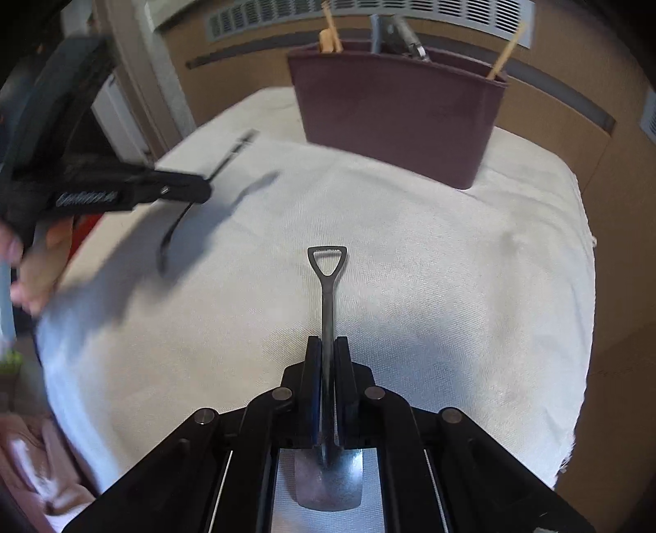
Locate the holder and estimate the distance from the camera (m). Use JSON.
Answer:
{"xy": [402, 115], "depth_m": 0.160}

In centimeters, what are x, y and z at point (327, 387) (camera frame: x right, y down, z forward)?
(0.1, 5.1, 11.1)

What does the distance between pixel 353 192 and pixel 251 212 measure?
8.4 centimetres

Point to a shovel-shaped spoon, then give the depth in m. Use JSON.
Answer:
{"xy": [326, 286], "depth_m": 0.151}

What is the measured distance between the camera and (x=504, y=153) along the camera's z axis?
0.695 feet

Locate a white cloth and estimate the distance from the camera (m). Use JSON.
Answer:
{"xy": [450, 286], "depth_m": 0.143}

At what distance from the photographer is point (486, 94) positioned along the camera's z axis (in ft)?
0.35

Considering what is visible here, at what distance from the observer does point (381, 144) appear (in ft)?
0.65

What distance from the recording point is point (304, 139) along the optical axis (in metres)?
0.25

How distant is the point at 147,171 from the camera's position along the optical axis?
11.7cm

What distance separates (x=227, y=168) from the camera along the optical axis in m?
0.24

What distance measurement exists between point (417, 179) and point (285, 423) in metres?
0.20

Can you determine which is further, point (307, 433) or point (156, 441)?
point (156, 441)

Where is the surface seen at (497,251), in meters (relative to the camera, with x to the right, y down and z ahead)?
(0.122, -0.019, 0.149)

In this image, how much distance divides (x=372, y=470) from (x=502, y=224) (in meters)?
0.19

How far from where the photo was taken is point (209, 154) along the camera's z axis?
0.27 metres

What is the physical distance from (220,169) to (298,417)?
0.836ft

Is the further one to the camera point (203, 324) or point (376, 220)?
point (376, 220)

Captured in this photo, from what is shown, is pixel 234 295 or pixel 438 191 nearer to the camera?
pixel 234 295

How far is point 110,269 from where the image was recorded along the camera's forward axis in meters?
0.19
